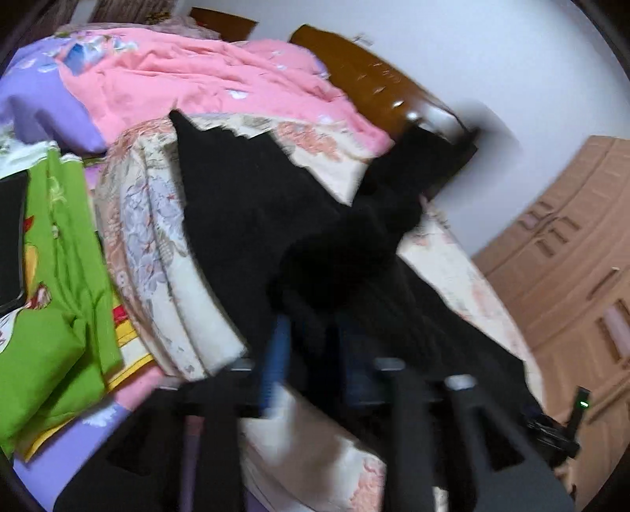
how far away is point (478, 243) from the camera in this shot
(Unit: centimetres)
~169.2 centimetres
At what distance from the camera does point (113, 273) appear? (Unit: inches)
~5.0 inches
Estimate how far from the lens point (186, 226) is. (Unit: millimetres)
~121 millimetres
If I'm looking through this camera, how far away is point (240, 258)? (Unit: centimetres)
~13.2 centimetres
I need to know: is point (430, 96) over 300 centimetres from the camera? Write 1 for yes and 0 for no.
0
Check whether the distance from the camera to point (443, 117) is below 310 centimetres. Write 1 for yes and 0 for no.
1
